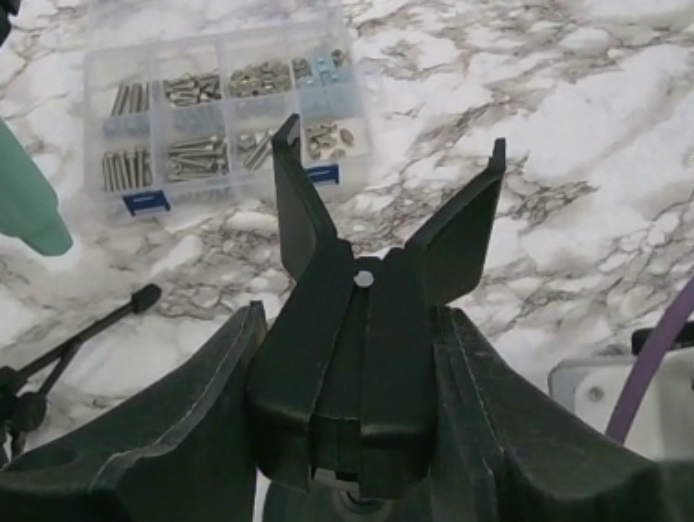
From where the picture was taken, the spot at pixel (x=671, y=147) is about 0.535 meters away.
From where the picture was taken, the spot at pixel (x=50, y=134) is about 0.555 meters away.
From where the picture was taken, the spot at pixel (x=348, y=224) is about 0.513 meters away.
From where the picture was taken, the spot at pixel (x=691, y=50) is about 0.577 meters away.
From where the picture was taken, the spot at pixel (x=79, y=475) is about 0.070 meters away.
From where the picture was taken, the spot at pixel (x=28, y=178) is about 0.322 meters away.
